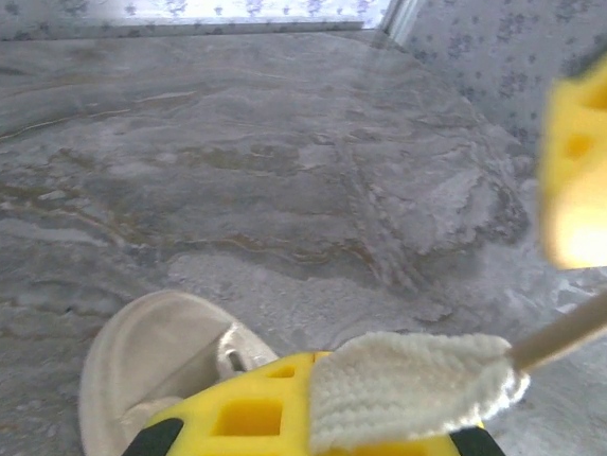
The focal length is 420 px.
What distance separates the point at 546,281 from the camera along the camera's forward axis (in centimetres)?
41.1

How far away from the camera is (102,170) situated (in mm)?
327

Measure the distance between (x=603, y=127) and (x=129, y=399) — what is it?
19.5cm

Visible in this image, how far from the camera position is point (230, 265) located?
0.307 metres

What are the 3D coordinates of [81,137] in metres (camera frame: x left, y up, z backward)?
(0.184, 0.075, -0.341)

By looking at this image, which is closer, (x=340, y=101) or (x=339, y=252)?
(x=339, y=252)

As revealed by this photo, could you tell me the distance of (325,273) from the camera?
0.331 m

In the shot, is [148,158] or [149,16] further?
[149,16]

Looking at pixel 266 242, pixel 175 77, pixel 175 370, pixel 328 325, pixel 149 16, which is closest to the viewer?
pixel 175 370

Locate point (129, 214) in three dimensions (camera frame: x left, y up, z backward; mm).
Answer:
(129, 10, -308)

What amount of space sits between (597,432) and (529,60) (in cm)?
53.9

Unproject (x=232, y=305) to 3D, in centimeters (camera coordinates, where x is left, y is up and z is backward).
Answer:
(4.9, -5.3, -28.6)

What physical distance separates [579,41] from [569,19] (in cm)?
3.5

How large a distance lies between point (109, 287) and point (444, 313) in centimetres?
25.4

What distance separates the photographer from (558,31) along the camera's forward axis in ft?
1.945

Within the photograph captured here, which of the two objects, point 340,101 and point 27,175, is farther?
point 340,101

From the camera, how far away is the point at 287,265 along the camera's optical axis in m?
0.324

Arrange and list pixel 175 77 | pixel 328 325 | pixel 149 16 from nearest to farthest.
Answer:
pixel 328 325, pixel 175 77, pixel 149 16

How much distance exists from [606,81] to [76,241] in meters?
0.295

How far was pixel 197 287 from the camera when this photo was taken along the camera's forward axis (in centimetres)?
28.7

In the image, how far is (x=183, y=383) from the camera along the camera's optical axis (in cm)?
19.4

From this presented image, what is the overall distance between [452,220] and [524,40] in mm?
394

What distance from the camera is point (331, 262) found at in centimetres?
33.9
